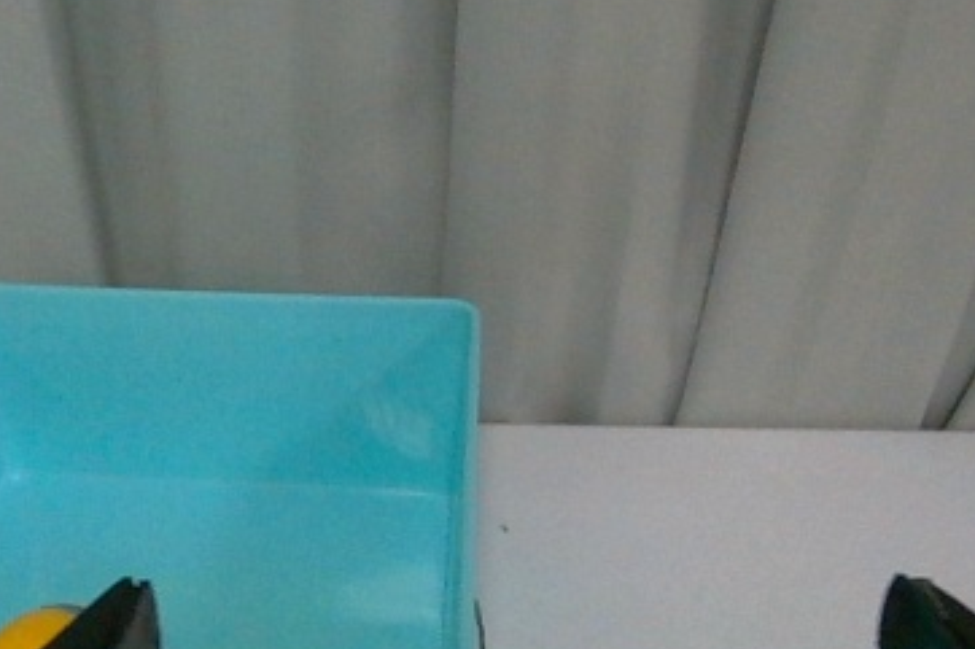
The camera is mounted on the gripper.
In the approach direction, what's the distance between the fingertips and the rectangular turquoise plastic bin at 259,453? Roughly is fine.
About 34 cm

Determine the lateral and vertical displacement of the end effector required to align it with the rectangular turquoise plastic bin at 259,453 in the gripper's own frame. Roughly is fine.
Left: 8 cm; down: 22 cm

